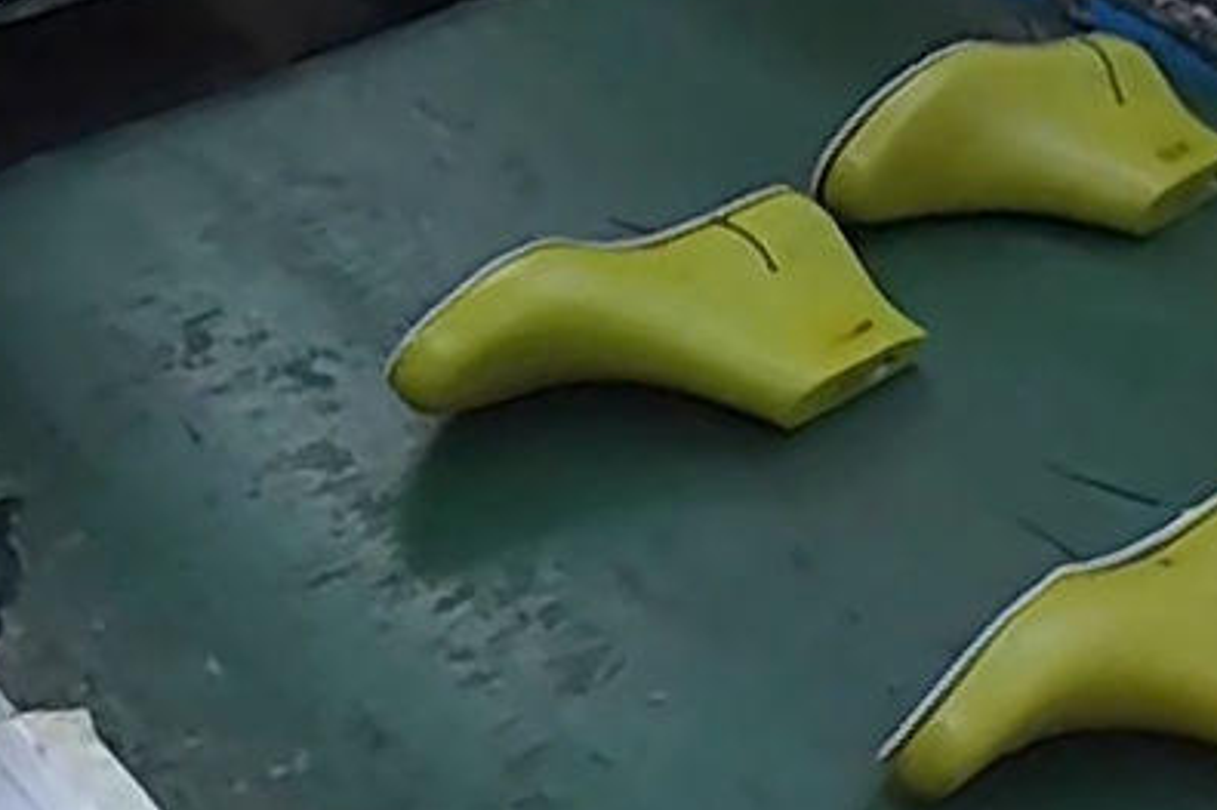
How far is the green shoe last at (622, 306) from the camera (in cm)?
75.5
